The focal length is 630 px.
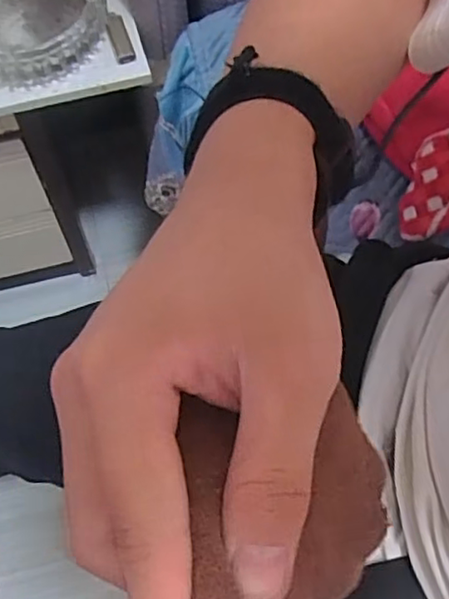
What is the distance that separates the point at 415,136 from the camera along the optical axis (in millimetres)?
577

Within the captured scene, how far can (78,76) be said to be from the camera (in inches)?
27.00

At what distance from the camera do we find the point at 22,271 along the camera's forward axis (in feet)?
3.464

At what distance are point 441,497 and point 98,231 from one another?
2.794ft

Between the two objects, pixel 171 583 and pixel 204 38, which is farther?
pixel 204 38

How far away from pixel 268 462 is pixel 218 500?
0.063ft

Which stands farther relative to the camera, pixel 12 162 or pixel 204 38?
pixel 12 162

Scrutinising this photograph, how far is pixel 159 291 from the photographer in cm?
17.9

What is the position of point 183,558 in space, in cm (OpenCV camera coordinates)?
(-1.1, 6.3, 15.7)

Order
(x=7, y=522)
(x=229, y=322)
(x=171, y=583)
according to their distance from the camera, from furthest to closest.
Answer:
(x=7, y=522) > (x=229, y=322) > (x=171, y=583)

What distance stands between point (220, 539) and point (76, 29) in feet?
2.051

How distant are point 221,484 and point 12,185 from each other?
779 mm

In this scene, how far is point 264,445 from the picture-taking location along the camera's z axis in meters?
0.166

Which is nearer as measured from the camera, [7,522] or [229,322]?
[229,322]

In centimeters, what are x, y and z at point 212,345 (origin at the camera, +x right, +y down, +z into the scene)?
(-0.4, 1.2, 17.0)

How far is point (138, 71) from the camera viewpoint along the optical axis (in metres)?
0.687

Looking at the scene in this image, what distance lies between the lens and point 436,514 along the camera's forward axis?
0.320m

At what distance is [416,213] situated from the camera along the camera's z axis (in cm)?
57.0

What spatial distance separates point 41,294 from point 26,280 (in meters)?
0.036

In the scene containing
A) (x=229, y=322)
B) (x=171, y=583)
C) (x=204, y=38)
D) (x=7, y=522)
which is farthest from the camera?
(x=7, y=522)

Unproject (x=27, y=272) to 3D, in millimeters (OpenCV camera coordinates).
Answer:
(-346, -48, 1075)

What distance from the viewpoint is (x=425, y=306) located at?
0.423 metres

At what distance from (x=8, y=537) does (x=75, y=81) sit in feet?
2.156
